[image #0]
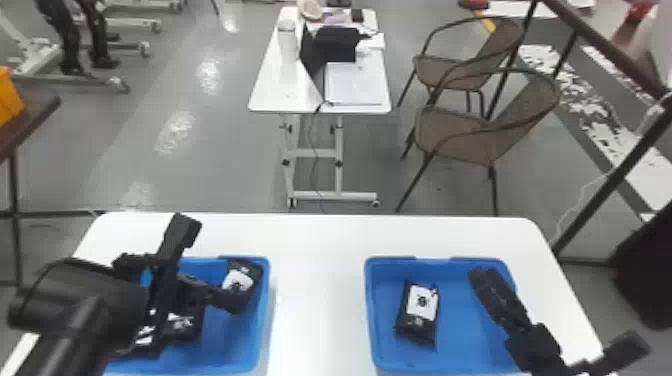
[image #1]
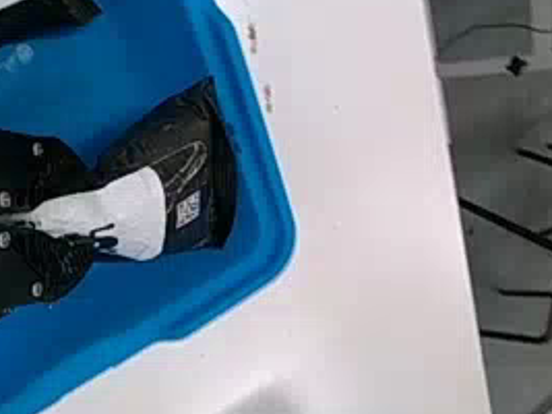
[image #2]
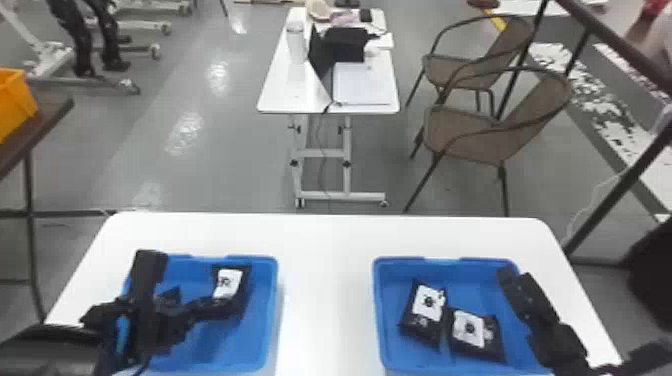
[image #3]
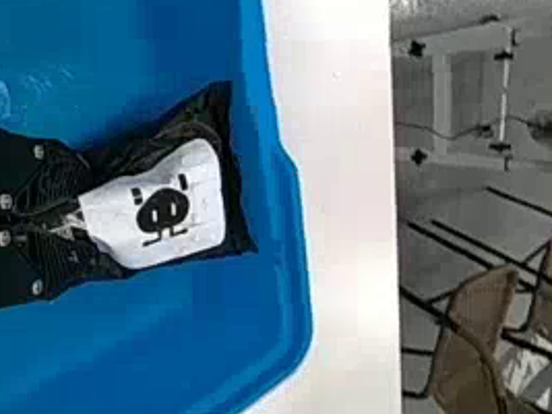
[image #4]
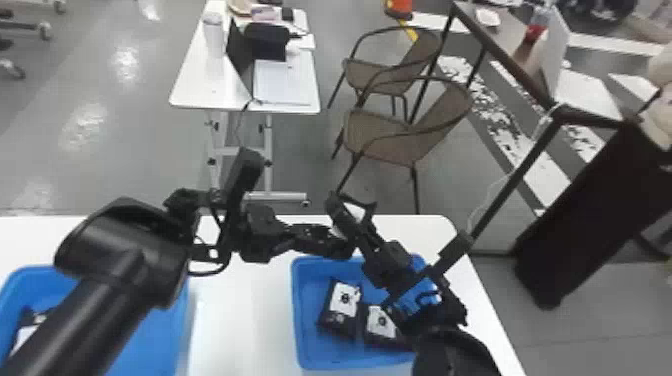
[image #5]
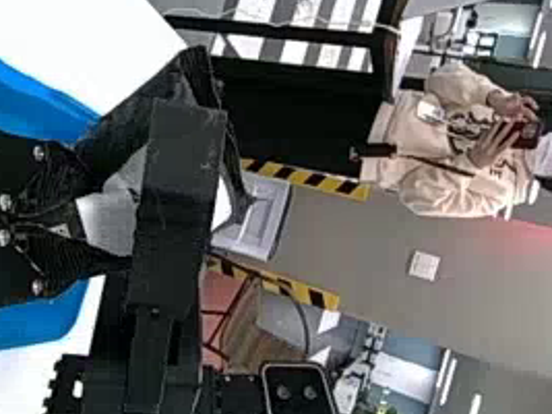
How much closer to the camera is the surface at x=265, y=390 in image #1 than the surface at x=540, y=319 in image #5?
172.5 centimeters
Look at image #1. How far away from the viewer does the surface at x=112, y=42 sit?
22.5 centimeters
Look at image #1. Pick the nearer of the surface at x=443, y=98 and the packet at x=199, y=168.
the packet at x=199, y=168
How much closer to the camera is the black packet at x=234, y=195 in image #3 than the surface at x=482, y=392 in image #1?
26.0 centimeters
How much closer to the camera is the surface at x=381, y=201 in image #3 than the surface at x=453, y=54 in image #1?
106.0 centimeters
